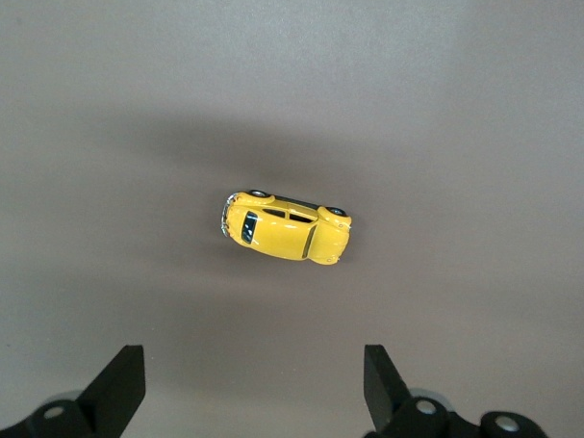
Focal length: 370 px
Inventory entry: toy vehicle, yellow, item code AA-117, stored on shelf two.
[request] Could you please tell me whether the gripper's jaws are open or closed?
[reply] Open, spread apart
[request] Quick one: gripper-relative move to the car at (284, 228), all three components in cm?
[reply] right 1.4 / up 3.8 / forward 12.6
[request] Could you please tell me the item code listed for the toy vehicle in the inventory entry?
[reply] The item code listed for the toy vehicle is AA-117.
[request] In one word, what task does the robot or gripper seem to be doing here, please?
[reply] Grasping
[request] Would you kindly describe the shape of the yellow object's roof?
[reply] The roof has a smooth, rounded shape.
